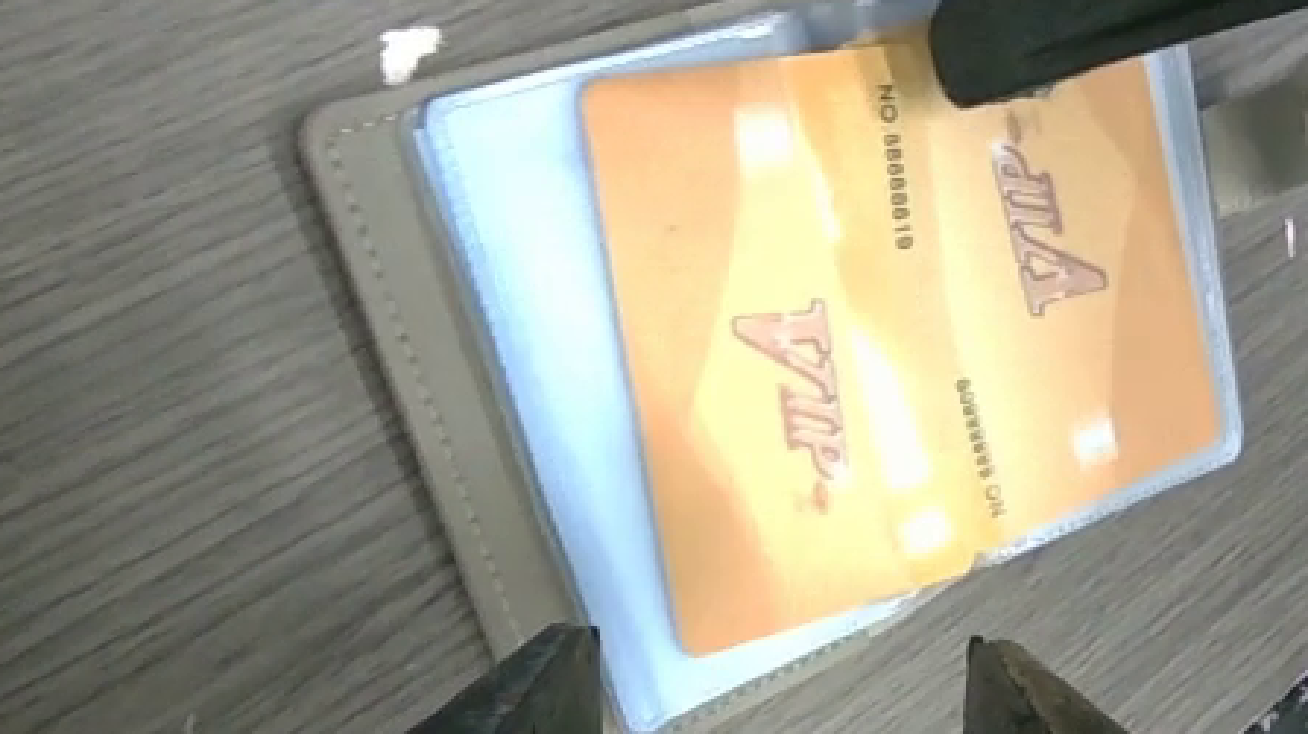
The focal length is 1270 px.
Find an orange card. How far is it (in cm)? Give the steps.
Pixel: (896, 258)
Opposite edges: (860, 48), (958, 571)
Span in the image = sqrt((958 - 860)^2 + (571 - 48)^2) = 532 px
Physical span ≈ 8.5 cm
Distance = focal length * physical span / span in the image = 1270 * 8.5 / 532 = 20.3 cm
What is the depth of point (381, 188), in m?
0.166
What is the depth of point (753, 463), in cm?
19.1
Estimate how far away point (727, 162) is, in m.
0.181
